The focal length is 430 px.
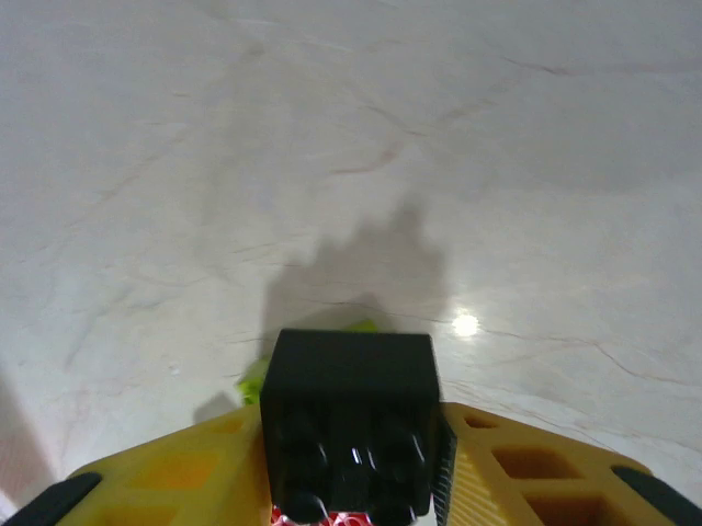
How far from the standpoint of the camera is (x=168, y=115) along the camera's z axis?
15.9 cm

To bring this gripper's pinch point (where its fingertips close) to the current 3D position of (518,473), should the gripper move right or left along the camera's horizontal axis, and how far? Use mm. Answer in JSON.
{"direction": "right", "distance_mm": 27}

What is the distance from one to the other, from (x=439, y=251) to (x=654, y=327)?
68 mm

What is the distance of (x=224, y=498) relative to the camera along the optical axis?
0.186ft

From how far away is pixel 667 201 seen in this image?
4.47 inches

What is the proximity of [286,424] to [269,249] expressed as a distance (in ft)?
0.329

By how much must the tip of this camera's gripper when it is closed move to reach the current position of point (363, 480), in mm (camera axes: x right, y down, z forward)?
(2, 5, -14)

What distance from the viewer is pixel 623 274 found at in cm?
12.5

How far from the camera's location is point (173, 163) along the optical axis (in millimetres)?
167

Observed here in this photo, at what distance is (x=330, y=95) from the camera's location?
0.134 metres

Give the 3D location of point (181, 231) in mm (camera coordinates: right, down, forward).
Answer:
(-69, -14, 181)

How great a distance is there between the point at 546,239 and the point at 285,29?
0.334ft

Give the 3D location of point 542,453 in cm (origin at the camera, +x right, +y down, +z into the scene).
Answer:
(3.2, 3.1, 7.0)

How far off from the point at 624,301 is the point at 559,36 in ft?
0.255

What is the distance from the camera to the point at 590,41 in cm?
10.5

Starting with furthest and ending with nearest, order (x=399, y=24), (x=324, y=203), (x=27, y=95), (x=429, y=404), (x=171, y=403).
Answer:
(x=171, y=403)
(x=27, y=95)
(x=324, y=203)
(x=399, y=24)
(x=429, y=404)

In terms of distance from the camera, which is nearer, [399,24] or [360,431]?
[360,431]

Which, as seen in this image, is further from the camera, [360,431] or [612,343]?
[612,343]

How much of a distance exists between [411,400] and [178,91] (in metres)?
0.136

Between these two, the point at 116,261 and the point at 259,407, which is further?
the point at 116,261

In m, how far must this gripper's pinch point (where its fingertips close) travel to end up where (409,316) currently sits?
0.071

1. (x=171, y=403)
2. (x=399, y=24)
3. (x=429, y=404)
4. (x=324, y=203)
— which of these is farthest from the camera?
(x=171, y=403)

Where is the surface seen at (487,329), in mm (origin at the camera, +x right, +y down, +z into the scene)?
(49, 22, 149)

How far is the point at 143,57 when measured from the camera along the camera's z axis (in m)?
0.152

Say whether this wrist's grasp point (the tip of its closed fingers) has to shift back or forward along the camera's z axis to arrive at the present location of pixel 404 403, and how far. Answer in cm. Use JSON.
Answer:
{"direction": "back", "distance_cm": 1.8}

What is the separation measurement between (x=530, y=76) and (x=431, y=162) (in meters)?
0.035

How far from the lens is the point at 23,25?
16.6 centimetres
